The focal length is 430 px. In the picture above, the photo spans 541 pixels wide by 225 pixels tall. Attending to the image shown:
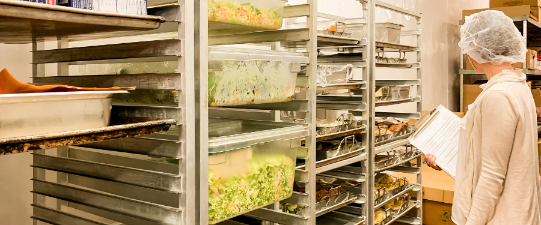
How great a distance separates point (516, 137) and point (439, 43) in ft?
11.0

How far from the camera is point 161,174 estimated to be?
4.68 ft

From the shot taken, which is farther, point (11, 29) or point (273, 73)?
point (273, 73)

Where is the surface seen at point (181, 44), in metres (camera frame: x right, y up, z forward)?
(-0.28, 0.21, 1.35)

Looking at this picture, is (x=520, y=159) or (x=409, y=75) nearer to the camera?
(x=520, y=159)

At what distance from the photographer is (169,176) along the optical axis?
1416mm

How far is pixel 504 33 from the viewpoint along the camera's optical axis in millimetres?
1950

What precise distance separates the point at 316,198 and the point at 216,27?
1069 mm

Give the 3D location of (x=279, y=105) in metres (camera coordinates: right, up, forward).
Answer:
(0.04, 0.03, 2.09)

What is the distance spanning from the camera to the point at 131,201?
1483 mm

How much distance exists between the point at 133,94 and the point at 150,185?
40 centimetres

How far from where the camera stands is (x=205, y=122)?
4.75ft

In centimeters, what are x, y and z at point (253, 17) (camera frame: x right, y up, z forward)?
(-7, 38, 174)

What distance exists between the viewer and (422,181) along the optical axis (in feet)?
11.7

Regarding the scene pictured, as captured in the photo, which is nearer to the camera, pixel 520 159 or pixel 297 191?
pixel 520 159

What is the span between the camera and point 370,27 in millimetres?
2531

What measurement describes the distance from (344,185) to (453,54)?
11.4 ft

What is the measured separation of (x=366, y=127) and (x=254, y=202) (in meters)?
1.04

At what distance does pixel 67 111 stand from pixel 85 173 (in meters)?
0.52

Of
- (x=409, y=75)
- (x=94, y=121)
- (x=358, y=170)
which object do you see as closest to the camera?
(x=94, y=121)

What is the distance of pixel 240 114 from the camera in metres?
2.35

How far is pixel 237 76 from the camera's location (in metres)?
1.66

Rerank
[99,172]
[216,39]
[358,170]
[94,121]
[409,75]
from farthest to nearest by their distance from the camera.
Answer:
[409,75] → [358,170] → [216,39] → [99,172] → [94,121]
